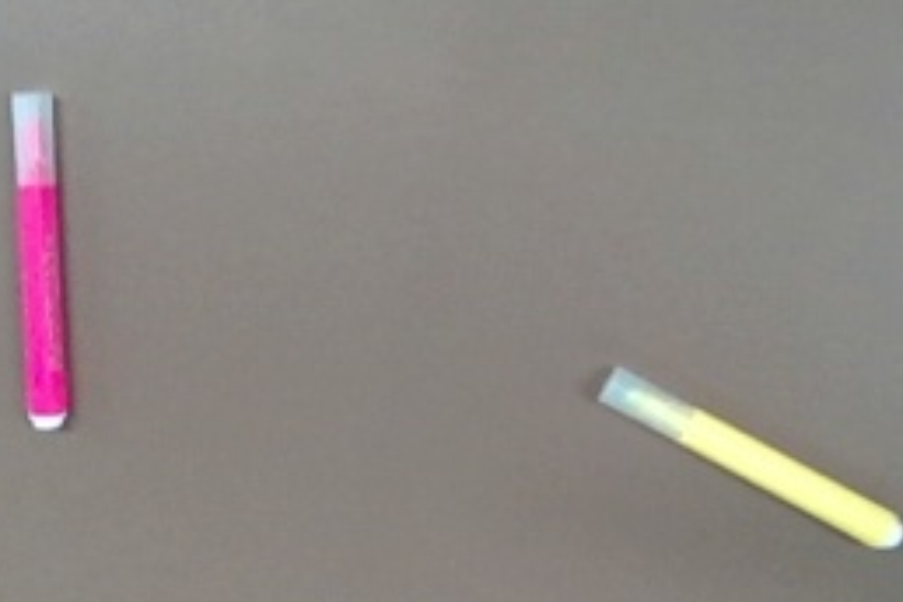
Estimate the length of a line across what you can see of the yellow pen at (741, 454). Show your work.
Actual size ≈ 13.4 cm
Edge pixels: (606, 381), (901, 541)
Apparent size = √((901 − 606)² + (541 − 381)²) = 336 px
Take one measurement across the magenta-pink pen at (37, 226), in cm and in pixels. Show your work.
Actual size ≈ 13.2 cm
Edge pixels: (30, 92), (49, 427)
Apparent size = √((49 − 30)² + (427 − 92)²) = 336 px
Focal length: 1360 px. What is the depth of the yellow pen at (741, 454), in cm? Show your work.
Depth = focal length × actual size ÷ apparent size = 1360 × 13.4 ÷ 336 = 54.2 cm
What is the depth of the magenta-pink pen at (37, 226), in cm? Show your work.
Depth = focal length × actual size ÷ apparent size = 1360 × 13.2 ÷ 336 = 53.4 cm
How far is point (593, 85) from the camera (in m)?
0.51
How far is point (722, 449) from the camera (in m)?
0.53
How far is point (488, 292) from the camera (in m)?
0.53
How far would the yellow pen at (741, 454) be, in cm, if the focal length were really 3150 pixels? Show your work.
Depth = focal length × actual size ÷ apparent size = 3150 × 13.4 ÷ 336 = 125.6 cm
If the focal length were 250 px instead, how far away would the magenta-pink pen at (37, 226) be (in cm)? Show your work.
Depth = focal length × actual size ÷ apparent size = 250 × 13.2 ÷ 336 = 9.8 cm
